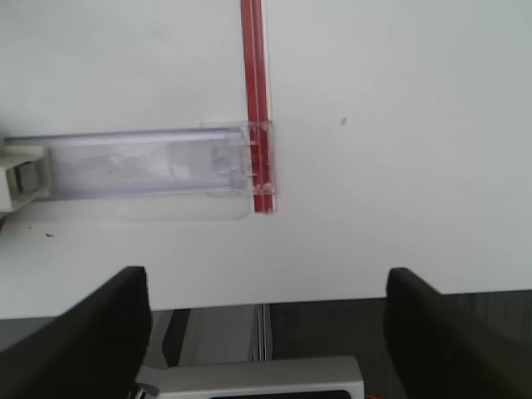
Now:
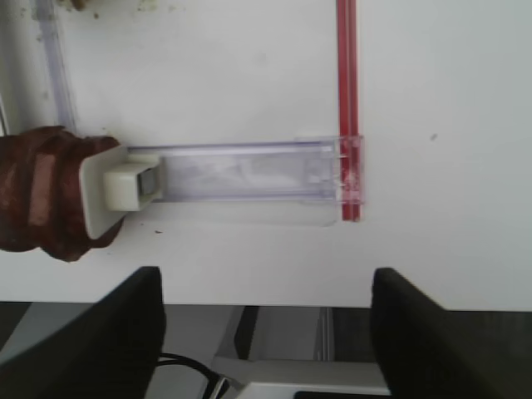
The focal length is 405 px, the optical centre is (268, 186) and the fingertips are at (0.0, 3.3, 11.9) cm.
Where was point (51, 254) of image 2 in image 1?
out of view
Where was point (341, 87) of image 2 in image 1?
[246, 69]
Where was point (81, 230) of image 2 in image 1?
out of view
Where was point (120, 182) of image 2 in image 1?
out of view
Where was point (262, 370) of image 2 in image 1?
[173, 378]
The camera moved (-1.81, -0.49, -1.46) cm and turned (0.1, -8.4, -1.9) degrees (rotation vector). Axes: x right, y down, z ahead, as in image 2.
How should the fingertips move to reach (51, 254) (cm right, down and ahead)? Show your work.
Same point in image 1: out of view, so can't triangulate
Estimated depth ≈ 20.1 cm
Right of the camera = (x − centre x) × depth ÷ focal length = (51 − 268) × 20.1 ÷ 405 = -10.8 cm
Down from the camera = (y − centre y) × depth ÷ focal length = (254 − 186) × 20.1 ÷ 405 = 3.4 cm
Offset = (right, down, depth) − fingertips = (-10.8, 3.4, 20.1) − (0.0, 3.3, 11.9) = (-10.8, 0.1, 8.2) cm
Is that point where the fingertips would close? no
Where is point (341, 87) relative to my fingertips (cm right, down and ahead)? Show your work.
Same point in image 1: (246, 69)
Lens distortion: small
Corrected for the turn = (246, 69) rotated by (-0.1, 8.4, 1.9) degrees = (309, 70)
Disparity in x = 309 − 341 = -32 px
Pixels from centre = 309 − 268 = 41 px
Depth = (focal length × move right − pixels from centre × move ahead) ÷ disparity = (405 × (-1.81) − 41 × (-1.46)) ÷ (-32) = (-733.05 − (-59.86)) ÷ (-32) = -673.19 ÷ (-32) = 21.0 cm
Right of the camera = (x − centre x) × depth ÷ focal length = (341 − 268) × 21.0 ÷ 405 = 3.8 cm
Down from the camera = (y − centre y) × depth ÷ focal length = (87 − 186) × 21.0 ÷ 405 = -5.1 cm
Offset = (right, down, depth) − fingertips = (3.8, -5.1, 21.0) − (0.0, 3.3, 11.9) = (3.8, -8.4, 9.1) cm
Is that point where the fingertips would close? no
